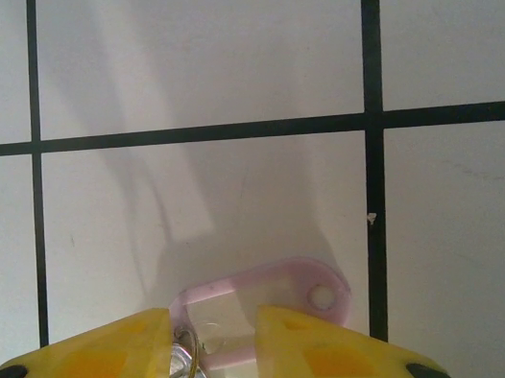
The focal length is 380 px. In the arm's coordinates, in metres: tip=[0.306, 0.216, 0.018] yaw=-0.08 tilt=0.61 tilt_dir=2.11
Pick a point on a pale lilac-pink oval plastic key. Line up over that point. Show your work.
Pale lilac-pink oval plastic key: pixel (282, 288)
Spot straight below the gripper: (223, 317)
Gap right in the picture ≈ 0.015 m
Gap up in the picture ≈ 0.008 m
Picture right, in the arm's axes = (cos(yaw), sin(yaw)) = (cos(-0.08), sin(-0.08)) = (0.997, -0.080)
Picture up, in the arm's axes = (-sin(yaw), cos(yaw)) = (0.080, 0.997)
Move = gap right × picture right + gap up × picture up = 0.015 × (0.997, -0.080) + 0.008 × (0.080, 0.997) = (0.016, 0.007) m
New position = tip + move = (0.306, 0.216) + (0.016, 0.007) = (0.322, 0.223) m
Distance to move = √(0.016² + 0.007²) = 0.017 m
Lined up to begin with (within 0.02 m)? 0.017 < 0.02, so yes
